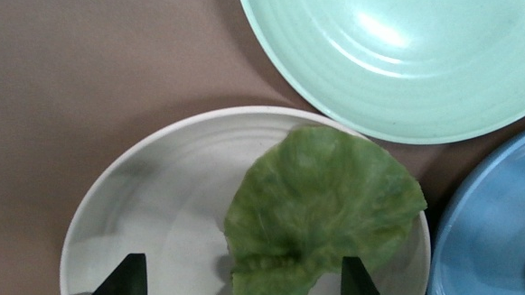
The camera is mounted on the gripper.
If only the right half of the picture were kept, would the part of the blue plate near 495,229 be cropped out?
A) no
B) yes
A) no
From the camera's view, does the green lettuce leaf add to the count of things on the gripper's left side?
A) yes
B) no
B) no
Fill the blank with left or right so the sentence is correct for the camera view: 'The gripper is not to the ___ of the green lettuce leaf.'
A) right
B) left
A) right
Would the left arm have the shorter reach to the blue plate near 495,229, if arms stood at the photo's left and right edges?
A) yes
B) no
B) no
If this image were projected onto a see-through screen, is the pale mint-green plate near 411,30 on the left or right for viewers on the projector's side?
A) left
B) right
B) right
